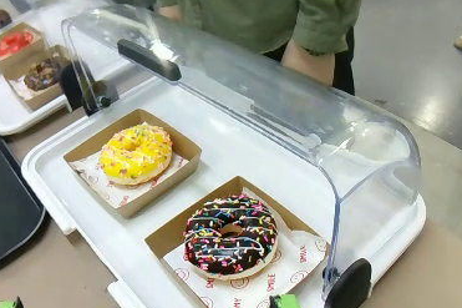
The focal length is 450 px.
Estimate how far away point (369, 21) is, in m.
2.373
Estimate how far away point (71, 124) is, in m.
0.663
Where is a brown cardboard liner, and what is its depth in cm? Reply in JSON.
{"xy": [184, 149], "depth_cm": 56.6}
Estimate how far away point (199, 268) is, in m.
0.432
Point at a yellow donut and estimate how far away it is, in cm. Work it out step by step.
Location: (138, 152)
Endpoints: (102, 168), (171, 141)
Size in the image = sqrt((171 - 102)^2 + (168 - 141)^2) = 74 px
Actual size ≈ 9.3 cm
Distance from the camera = focal length * actual size / size in the image = 450 * 9.3 / 74 = 56.6 cm
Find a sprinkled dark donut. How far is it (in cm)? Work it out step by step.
Location: (238, 255)
Endpoints: (184, 236), (277, 236)
Size in the image = 277 - 184 = 93 px
Actual size ≈ 9.2 cm
Distance from the camera = focal length * actual size / size in the image = 450 * 9.2 / 93 = 44.5 cm
